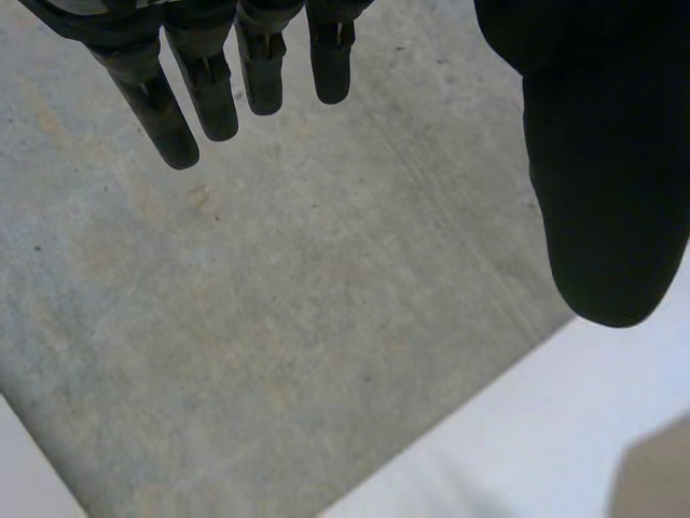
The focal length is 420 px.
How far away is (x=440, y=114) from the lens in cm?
56.0

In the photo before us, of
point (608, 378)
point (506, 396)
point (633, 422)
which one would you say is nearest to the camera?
point (633, 422)

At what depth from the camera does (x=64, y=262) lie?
51.6cm

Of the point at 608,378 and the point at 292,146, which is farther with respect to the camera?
the point at 292,146

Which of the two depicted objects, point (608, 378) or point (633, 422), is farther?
point (608, 378)

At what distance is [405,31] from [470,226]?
0.897ft

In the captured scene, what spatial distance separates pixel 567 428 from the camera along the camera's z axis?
1.269 ft

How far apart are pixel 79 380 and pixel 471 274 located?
1.661 ft

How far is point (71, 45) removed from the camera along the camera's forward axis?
0.527 meters

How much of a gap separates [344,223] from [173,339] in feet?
0.844

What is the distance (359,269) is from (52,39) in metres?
0.482

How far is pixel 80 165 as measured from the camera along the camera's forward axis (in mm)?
523

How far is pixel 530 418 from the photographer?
431mm

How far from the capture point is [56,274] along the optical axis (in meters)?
0.514

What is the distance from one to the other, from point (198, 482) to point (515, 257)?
492mm

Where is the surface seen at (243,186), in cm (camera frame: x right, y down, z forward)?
(-13.1, -9.7, 53.7)

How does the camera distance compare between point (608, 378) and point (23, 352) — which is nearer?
point (608, 378)

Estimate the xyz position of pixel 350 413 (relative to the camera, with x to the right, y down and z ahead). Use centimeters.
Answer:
(0.6, 19.1, 53.3)

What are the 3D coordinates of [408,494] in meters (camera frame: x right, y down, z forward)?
(0.065, 0.243, 0.440)

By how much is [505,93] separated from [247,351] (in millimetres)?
480

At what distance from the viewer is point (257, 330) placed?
0.530m

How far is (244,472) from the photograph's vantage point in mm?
518

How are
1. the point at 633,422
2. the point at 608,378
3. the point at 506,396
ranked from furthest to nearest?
the point at 506,396 > the point at 608,378 > the point at 633,422
